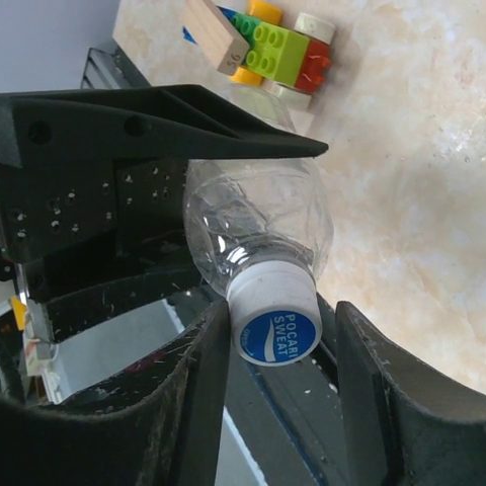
In top-left-origin pixel coordinates, is the y of the white cap @ x=275, y=321 minus the y of the bottle @ x=258, y=220 positive or negative?
=> positive
If you scatter-plot the objects' pixel coordinates on matplotlib's default y-up axes without inverting them, which of the white cap @ x=275, y=321 or the bottle @ x=258, y=220 is plotted lower?
=> the bottle
